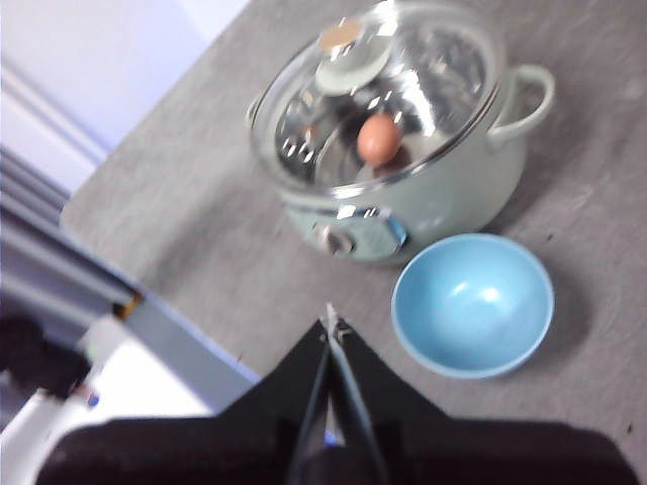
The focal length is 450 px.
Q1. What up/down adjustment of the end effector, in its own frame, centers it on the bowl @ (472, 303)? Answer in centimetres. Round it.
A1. 12 cm down

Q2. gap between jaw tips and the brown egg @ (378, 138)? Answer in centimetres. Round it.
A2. 34 cm

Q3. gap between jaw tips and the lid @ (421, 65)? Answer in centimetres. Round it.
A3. 39 cm

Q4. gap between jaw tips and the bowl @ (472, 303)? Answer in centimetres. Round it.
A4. 30 cm

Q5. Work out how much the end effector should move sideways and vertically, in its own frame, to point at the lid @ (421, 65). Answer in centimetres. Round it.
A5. 9 cm right / 7 cm up

